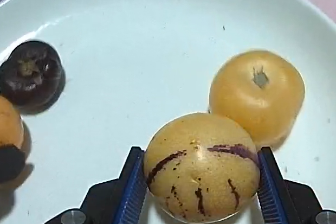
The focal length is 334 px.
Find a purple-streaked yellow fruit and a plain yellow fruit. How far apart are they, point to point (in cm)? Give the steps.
Purple-streaked yellow fruit: at (200, 174), depth: about 10.4 cm
Plain yellow fruit: at (256, 95), depth: about 13.7 cm
Gap in the image plane: about 3.3 cm
Depth gap = 13.7 - 10.4 = 3.3 cm
Distance = sqrt(gap in the image plane^2 + depth gap^2) = sqrt(3.3^2 + 3.3^2) = 4.7 cm
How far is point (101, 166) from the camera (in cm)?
15.5
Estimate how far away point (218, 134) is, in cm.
11.1
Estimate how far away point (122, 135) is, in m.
0.17
